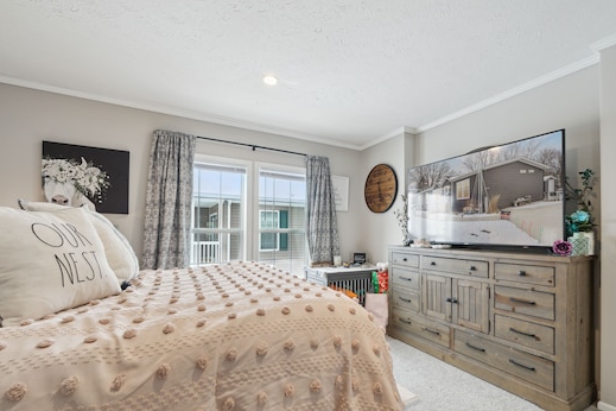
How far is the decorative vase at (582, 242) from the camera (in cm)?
205.9
